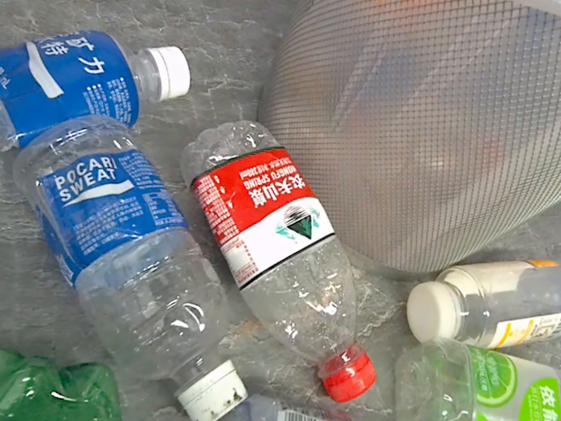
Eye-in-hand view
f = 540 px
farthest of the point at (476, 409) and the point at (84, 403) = point at (476, 409)
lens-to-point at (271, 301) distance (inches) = 12
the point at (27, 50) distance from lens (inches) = 13
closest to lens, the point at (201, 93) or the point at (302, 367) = point at (302, 367)
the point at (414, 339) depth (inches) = 15
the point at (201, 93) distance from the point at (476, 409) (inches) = 11
